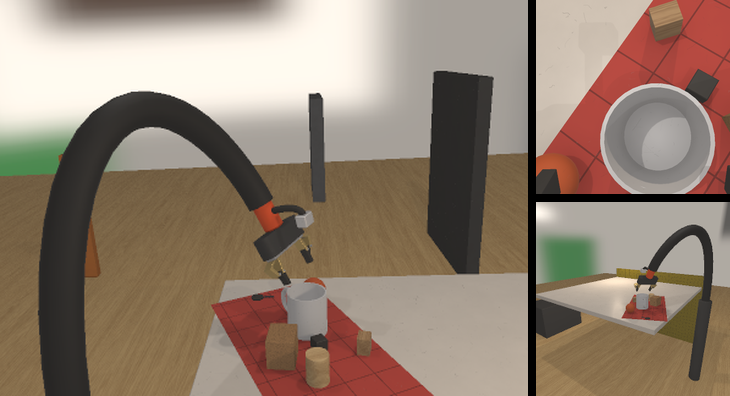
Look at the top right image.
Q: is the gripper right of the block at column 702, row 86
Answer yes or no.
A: No.
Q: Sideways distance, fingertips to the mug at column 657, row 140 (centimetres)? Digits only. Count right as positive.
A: +1.9
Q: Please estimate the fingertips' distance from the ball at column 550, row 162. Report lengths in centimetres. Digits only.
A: 12.0
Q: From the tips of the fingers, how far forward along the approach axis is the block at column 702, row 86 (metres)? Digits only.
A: 0.112
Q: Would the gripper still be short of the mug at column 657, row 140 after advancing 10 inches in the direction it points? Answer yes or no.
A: No.
